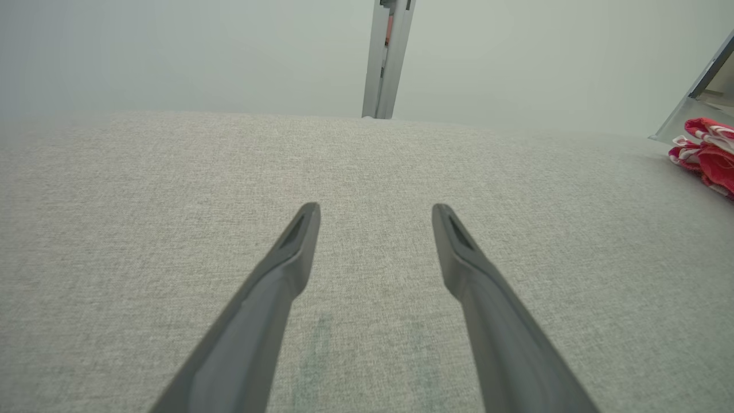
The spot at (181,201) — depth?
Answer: 19.1 centimeters
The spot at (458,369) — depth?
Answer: 13.3 centimeters
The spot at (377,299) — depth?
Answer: 15.5 centimeters
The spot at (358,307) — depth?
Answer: 15.0 centimeters
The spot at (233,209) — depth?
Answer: 19.2 centimeters
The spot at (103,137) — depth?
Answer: 24.6 centimeters
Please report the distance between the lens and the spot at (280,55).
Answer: 54.0 centimeters
